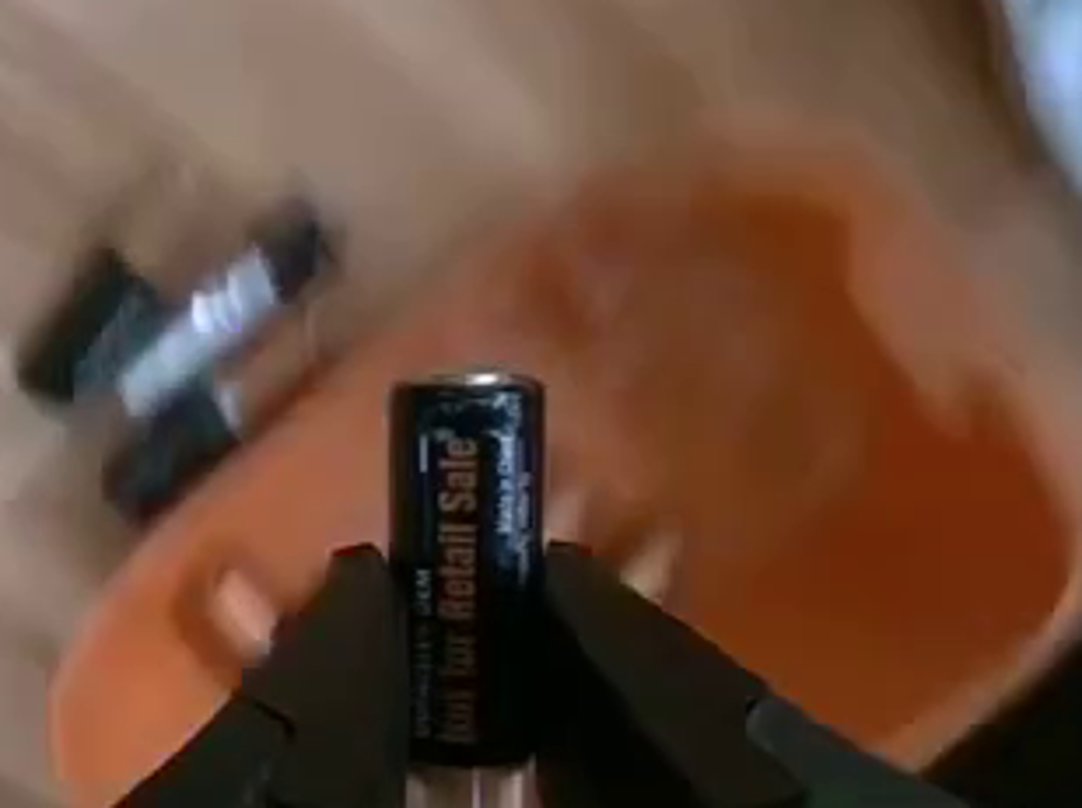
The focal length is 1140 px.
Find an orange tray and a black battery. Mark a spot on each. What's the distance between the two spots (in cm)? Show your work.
Orange tray: at (730, 302), depth: about 21.7 cm
Black battery: at (467, 417), depth: about 9.3 cm
Difference in the image plane: about 6.3 cm
Depth difference = 21.7 - 9.3 = 12.4 cm
Straight-line distance = sqrt(difference in the image plane^2 + depth difference^2) = sqrt(6.3^2 + 12.4^2) = 13.9 cm
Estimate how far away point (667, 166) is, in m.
0.211
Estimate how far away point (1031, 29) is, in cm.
17.2
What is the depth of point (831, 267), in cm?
21.0
